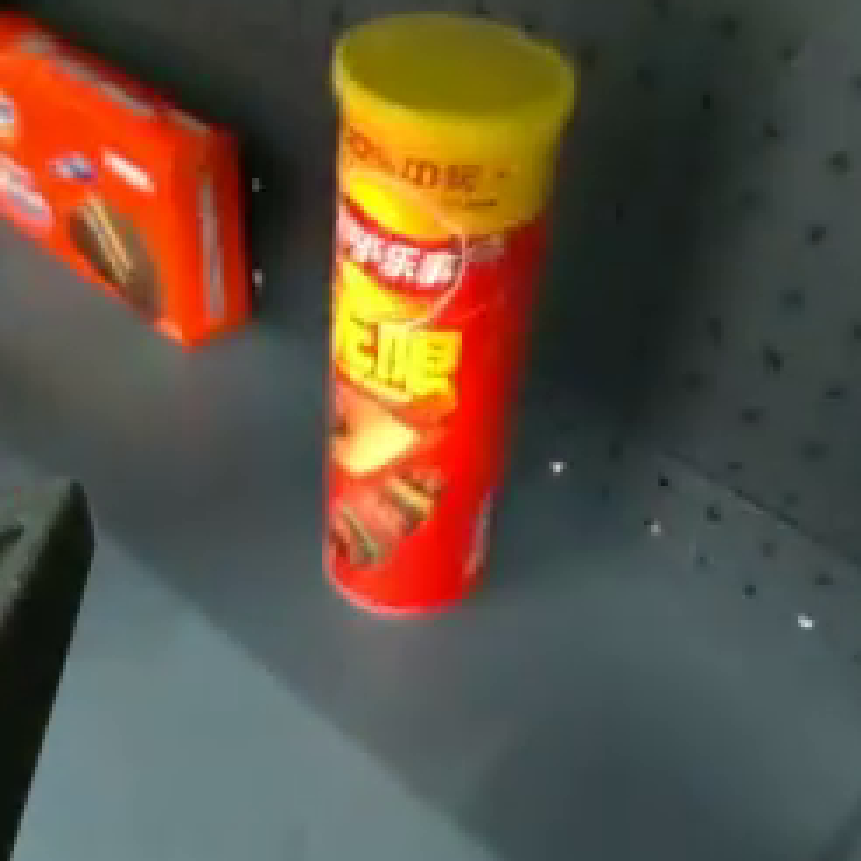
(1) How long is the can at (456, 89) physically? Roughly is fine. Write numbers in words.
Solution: Twenty centimetres.
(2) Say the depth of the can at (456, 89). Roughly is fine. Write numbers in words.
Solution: Thirty-one centimetres.
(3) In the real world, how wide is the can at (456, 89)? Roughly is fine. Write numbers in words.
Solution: Six centimetres.
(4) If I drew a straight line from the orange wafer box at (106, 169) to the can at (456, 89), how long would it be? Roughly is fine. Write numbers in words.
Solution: Twenty-six centimetres.
